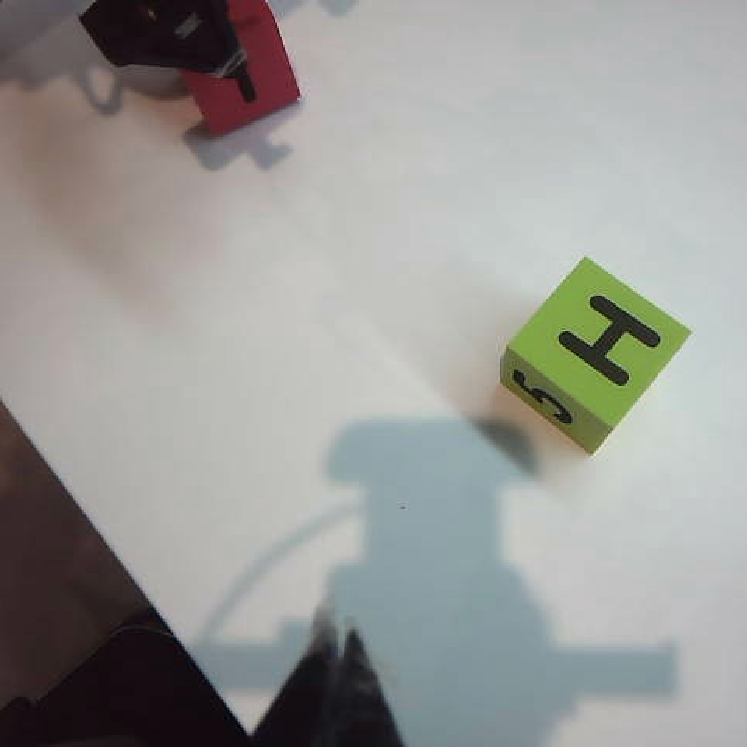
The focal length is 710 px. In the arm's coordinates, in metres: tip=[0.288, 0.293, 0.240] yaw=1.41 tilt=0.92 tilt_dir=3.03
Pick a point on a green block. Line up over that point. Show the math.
Green block: pixel (595, 343)
Spot straight below the gripper: (416, 644)
Error right in the picture ~ 0.070 m
Error up in the picture ~ 0.111 m
Picture right, in the arm's axes = (cos(yaw), sin(yaw)) = (cos(1.41), sin(1.41)) = (0.160, 0.987)
Picture up, in the arm's axes = (-sin(yaw), cos(yaw)) = (-0.987, 0.160)
Move = error right * picture right + error up * picture up = 0.070 * (0.160, 0.987) + 0.111 * (-0.987, 0.160) = (-0.098, 0.087) m
New position = tip + move = (0.288, 0.293) + (-0.098, 0.087) = (0.190, 0.380) m
Distance to move = sqrt((-0.098)**2 + 0.087**2) = 0.131 m
Already lined up (within 0.02 m)? 0.131 >= 0.02, so no
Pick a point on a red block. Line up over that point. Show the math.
Red block: pixel (226, 112)
Spot straight below the gripper: (416, 644)
Error right in the picture ~ -0.101 m
Error up in the picture ~ 0.251 m
Picture right, in the arm's axes = (cos(yaw), sin(yaw)) = (cos(1.41), sin(1.41)) = (0.160, 0.987)
Picture up, in the arm's axes = (-sin(yaw), cos(yaw)) = (-0.987, 0.160)
Move = error right * picture right + error up * picture up = -0.101 * (0.160, 0.987) + 0.251 * (-0.987, 0.160) = (-0.264, -0.060) m
New position = tip + move = (0.288, 0.293) + (-0.264, -0.060) = (0.024, 0.233) m
Distance to move = sqrt((-0.264)**2 + (-0.060)**2) = 0.271 m
Already lined up (within 0.02 m)? 0.271 >= 0.02, so no
